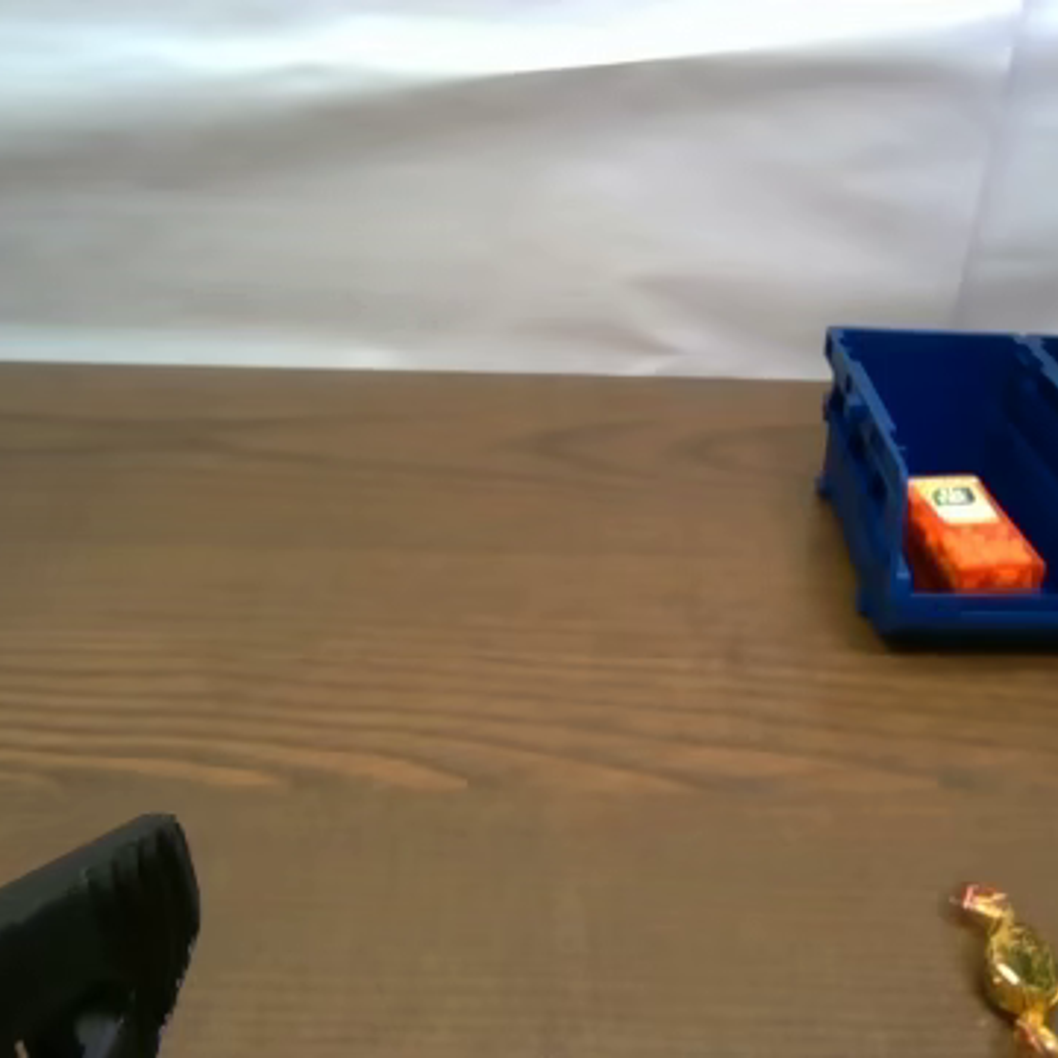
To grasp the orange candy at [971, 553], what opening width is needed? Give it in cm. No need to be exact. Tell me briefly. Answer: The orange candy at [971, 553] is approximately 5 centimetres in width.
